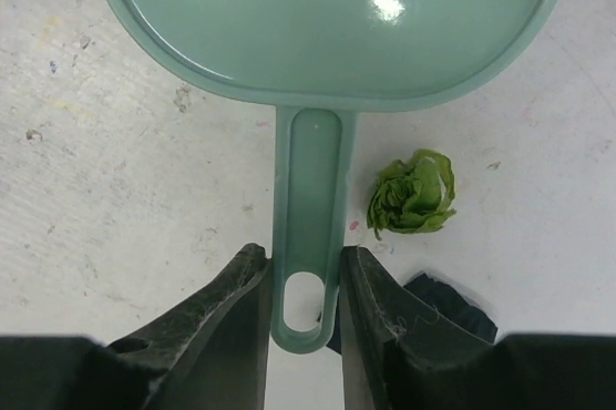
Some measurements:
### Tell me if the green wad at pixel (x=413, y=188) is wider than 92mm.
no

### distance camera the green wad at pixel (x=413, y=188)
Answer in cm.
21.2cm

